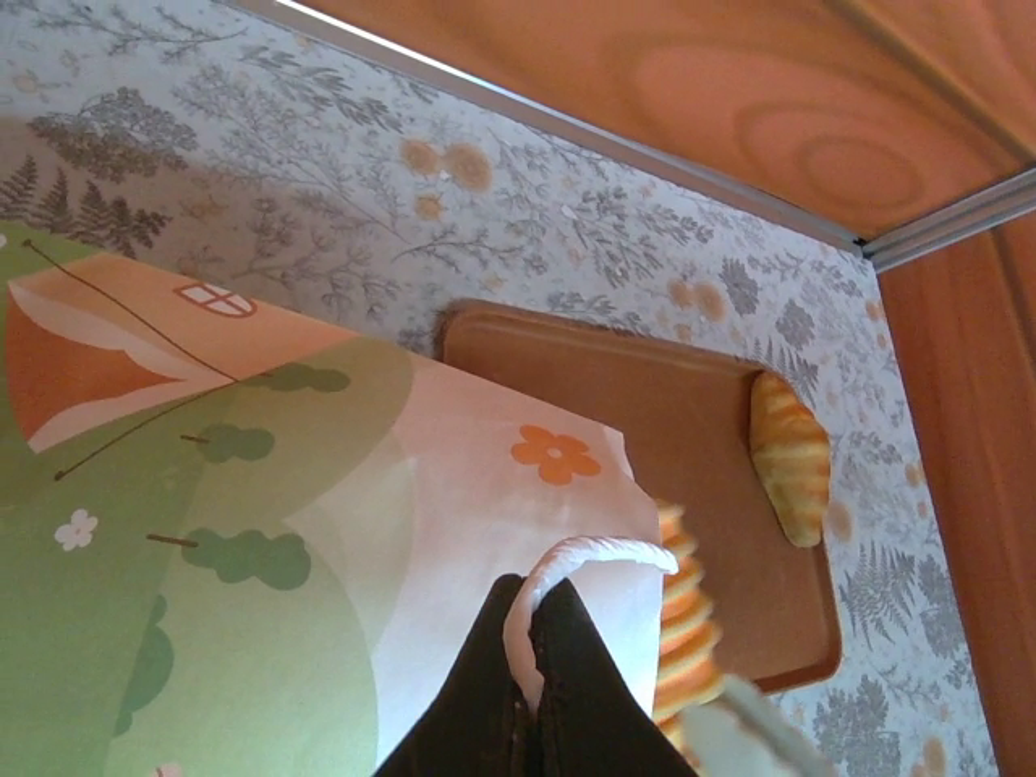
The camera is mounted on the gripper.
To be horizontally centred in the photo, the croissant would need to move left.
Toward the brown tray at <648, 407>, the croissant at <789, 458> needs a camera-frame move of 0.123 m left, 0.044 m up and 0.025 m back.
